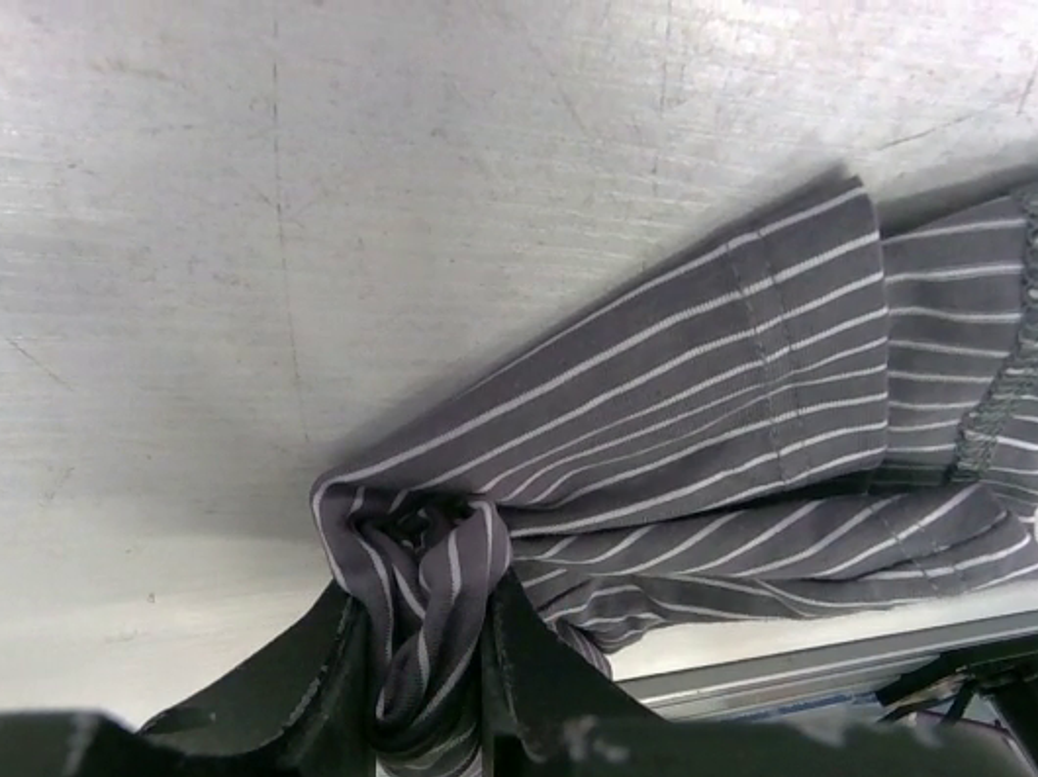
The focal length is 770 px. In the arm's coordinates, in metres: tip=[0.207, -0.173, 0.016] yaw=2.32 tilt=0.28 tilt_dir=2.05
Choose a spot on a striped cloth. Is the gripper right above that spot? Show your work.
Striped cloth: at (825, 419)
Spot straight below the gripper: (430, 532)
Error right in the image ≈ 0.059 m
Error up in the image ≈ 0.040 m
Image right, in the arm's axes = (cos(yaw), sin(yaw)) = (cos(2.32), sin(2.32)) = (-0.681, 0.732)
Image up, in the arm's axes = (-sin(yaw), cos(yaw)) = (-0.732, -0.681)
Move = error right * image right + error up * image up = 0.059 * (-0.681, 0.732) + 0.040 * (-0.732, -0.681) = (-0.069, 0.016) m
Goal = tip + move = (0.207, -0.173) + (-0.069, 0.016) = (0.138, -0.157) m
Distance to move = sqrt((-0.069)^2 + 0.016^2) = 0.071 m
Lined up (within 0.02 m)? 0.071 >= 0.02, so no
